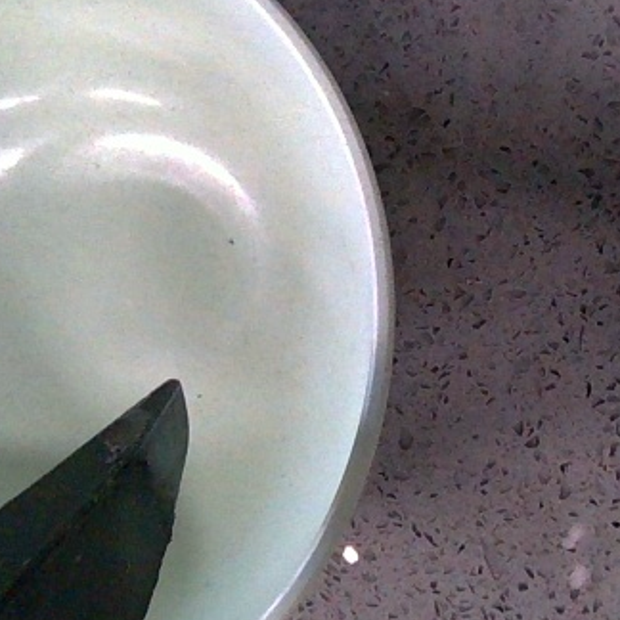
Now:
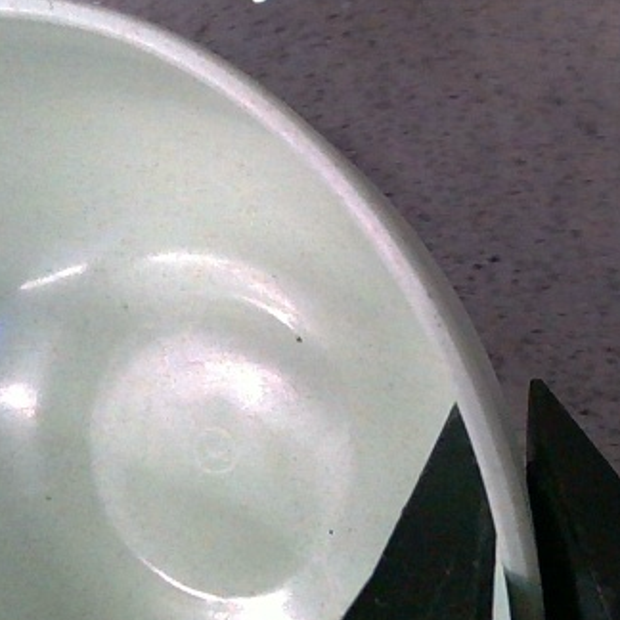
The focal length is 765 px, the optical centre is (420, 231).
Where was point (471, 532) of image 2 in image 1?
on the gripper
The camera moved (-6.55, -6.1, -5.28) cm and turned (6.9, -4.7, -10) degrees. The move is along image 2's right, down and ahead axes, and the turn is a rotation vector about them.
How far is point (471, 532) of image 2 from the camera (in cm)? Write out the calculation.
Match in image 1: it moves with the camera, so can't triangulate
Estimated depth ≈ 7.1 cm
